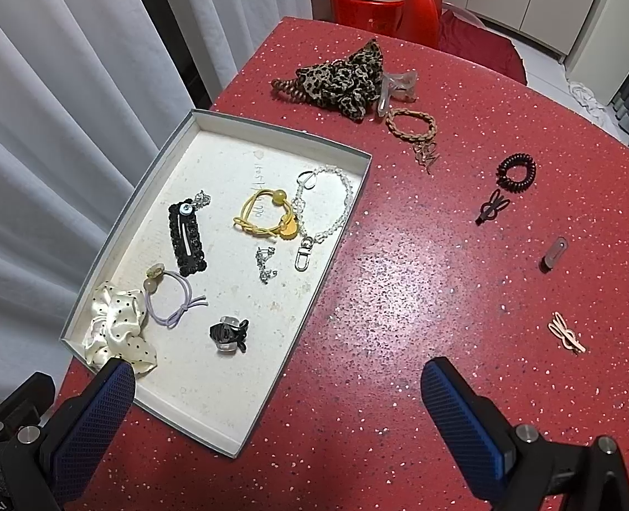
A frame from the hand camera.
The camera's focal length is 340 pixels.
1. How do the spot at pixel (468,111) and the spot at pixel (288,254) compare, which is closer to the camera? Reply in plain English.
The spot at pixel (288,254), by the look of it.
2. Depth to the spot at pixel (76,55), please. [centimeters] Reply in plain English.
It's about 29.5 centimetres away.
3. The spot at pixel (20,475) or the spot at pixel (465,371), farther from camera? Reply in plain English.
The more distant is the spot at pixel (465,371).
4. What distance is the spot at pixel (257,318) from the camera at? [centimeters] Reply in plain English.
It's roughly 29.4 centimetres from the lens.
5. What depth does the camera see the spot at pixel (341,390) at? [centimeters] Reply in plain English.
It's 27.5 centimetres away.
